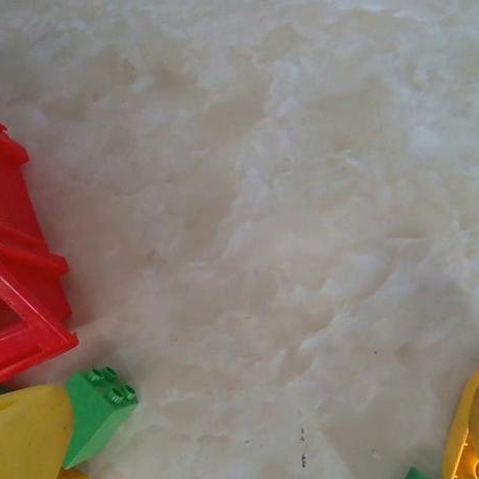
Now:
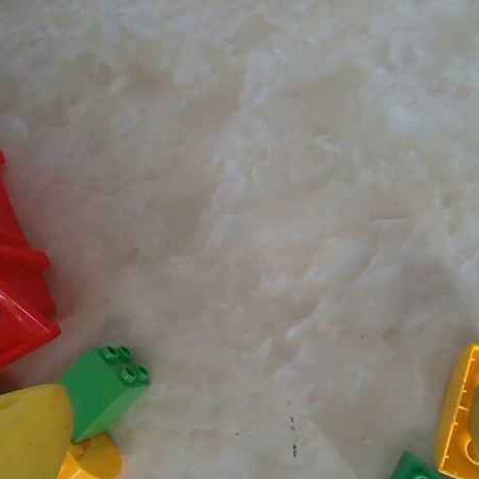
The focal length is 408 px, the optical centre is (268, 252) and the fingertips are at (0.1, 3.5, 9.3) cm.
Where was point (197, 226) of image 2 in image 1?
[216, 232]
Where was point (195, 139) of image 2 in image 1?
[218, 145]
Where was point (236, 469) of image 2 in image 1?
[244, 476]
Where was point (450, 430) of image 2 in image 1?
[460, 451]
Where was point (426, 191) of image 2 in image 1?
[445, 212]
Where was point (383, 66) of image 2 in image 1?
[408, 85]
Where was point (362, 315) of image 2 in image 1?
[376, 331]
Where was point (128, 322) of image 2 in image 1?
[141, 324]
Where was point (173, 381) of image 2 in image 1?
[185, 386]
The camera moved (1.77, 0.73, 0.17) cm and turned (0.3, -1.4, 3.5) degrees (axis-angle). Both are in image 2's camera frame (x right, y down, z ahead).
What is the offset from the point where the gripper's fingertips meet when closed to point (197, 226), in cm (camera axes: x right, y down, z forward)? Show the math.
Same point in image 1: (216, 232)
Lens distortion: small
Without the rotation = (216, 232) rotated by (-0.3, 1.4, -3.5) degrees = (225, 237)
Parallax in x = 225 − 197 = 28 px
Pixels from centre = 225 − 268 = -43 px
Depth = (focal length × move right − pixels from centre × move ahead) / parallax = (408 × 1.77 − (-43) × 0.17) / 28 = (722.16 − (-7.31)) / 28 = 729.47 / 28 = 26.1 cm
Right of the camera = (x − centre x) × depth / focal length = (197 − 268) × 26.1 / 408 = -4.5 cm
Down from the camera = (y − centre y) × depth / focal length = (226 − 252) × 26.1 / 408 = -1.7 cm
Offset = (right, down, depth) − fingertips = (-4.5, -1.7, 26.1) − (0.1, 3.5, 9.3) = (-4.6, -5.2, 16.8) cm
Would the fingertips close on that exact spot? no
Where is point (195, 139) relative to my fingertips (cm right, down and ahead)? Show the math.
Same point in image 1: (218, 145)
Lens distortion: small
Without the rotation = (218, 145) rotated by (-0.3, 1.4, -3.5) degrees = (222, 151)
Parallax in x = 222 − 195 = 27 px
Pixels from centre = 222 − 268 = -46 px
Depth = (focal length × move right − pixels from centre × move ahead) / parallax = (408 × 1.77 − (-46) × 0.17) / 27 = (722.16 − (-7.82)) / 27 = 729.98 / 27 = 27.0 cm
Right of the camera = (x − centre x) × depth / focal length = (195 − 268) × 27.0 / 408 = -4.8 cm
Down from the camera = (y − centre y) × depth / focal length = (139 − 252) × 27.0 / 408 = -7.5 cm
Offset = (right, down, depth) − fingertips = (-4.8, -7.5, 27.0) − (0.1, 3.5, 9.3) = (-4.9, -11.0, 17.7) cm
Would the fingertips close on that exact spot? no
